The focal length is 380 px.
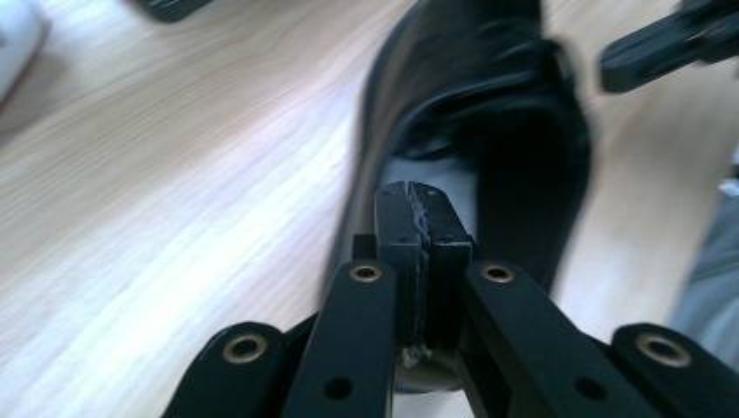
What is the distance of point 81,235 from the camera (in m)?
0.18

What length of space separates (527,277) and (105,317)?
0.18 meters

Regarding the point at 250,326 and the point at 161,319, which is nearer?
the point at 250,326

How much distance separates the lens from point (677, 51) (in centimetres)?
18.5

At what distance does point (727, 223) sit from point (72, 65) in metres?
0.46

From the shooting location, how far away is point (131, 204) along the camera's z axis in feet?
0.62

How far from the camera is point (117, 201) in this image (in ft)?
0.62

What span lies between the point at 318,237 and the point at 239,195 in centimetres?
4.8

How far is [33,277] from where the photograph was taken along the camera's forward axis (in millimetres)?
169

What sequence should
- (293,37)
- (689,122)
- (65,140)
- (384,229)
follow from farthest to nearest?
(689,122), (293,37), (65,140), (384,229)

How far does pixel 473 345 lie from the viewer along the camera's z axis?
7.7cm

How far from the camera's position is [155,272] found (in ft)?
0.59

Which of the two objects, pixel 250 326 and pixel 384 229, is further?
pixel 384 229

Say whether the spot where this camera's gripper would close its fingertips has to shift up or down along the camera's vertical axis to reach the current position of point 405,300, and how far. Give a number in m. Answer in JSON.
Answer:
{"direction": "down", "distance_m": 0.019}

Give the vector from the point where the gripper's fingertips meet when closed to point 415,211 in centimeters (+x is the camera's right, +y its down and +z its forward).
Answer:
(0.2, -0.1, -1.3)

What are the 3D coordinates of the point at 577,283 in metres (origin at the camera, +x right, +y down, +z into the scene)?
(0.131, 0.047, 0.237)

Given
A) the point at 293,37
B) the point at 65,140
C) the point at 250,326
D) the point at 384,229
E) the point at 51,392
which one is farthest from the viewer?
the point at 293,37

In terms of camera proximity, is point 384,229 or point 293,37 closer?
point 384,229

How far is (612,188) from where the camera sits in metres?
0.27

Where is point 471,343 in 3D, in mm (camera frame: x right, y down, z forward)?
(21, 28, 78)

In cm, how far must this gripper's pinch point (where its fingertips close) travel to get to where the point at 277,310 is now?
10.8

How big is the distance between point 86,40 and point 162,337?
170 millimetres

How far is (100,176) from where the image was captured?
0.621ft

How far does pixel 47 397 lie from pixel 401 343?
165 millimetres

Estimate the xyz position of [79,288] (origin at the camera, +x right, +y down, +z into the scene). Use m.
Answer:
(-0.133, 0.036, 0.172)

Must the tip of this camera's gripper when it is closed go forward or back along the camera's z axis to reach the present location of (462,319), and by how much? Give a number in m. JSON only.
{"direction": "back", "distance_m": 0.030}

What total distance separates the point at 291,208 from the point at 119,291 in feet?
0.29
